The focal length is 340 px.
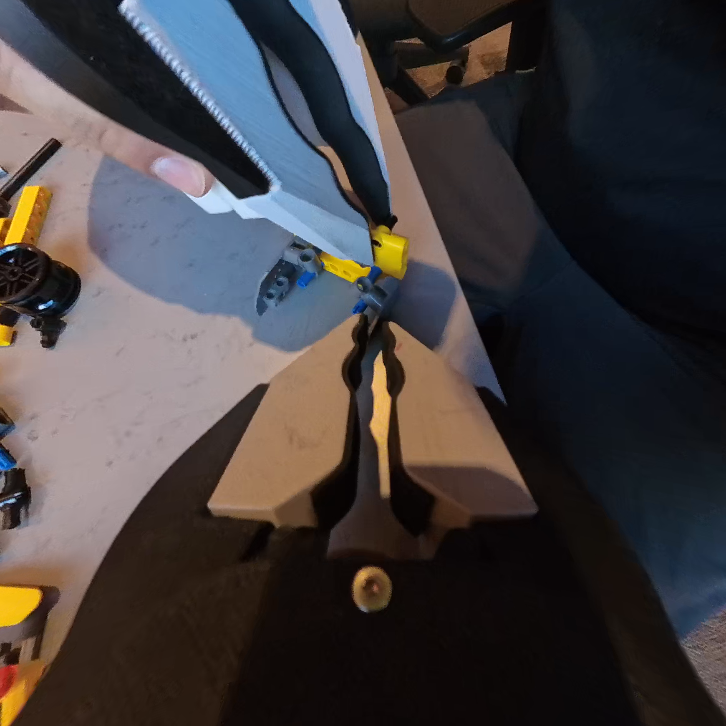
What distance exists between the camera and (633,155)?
0.629 feet

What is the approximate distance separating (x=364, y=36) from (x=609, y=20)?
0.655 m

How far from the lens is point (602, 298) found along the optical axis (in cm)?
25.3

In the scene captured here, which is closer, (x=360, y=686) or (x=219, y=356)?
(x=360, y=686)

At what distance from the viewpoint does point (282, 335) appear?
0.166m

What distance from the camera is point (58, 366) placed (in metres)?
0.167

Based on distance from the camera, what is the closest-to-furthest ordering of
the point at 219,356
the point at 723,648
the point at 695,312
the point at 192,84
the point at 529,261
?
1. the point at 192,84
2. the point at 219,356
3. the point at 695,312
4. the point at 529,261
5. the point at 723,648

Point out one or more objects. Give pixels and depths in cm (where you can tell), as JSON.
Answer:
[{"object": "black wheel", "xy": [22, 279], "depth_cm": 16.2}, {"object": "blue pin", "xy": [359, 307]}, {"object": "office chair", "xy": [448, 18], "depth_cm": 28.7}, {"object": "white table", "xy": [139, 370], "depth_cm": 16.5}]

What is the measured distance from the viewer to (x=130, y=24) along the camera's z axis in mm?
63

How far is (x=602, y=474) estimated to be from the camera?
0.227m

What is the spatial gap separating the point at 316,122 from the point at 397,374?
3.78 inches

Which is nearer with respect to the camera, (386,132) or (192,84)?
(192,84)

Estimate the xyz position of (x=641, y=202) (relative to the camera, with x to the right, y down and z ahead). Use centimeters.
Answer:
(17.4, -10.0, 20.0)

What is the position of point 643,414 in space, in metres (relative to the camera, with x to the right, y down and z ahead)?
(0.197, 0.036, 0.229)

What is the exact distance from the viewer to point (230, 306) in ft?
0.562

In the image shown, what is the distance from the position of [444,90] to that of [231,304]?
351 mm

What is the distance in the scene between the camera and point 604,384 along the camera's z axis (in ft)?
0.785

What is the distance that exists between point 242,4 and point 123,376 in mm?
150
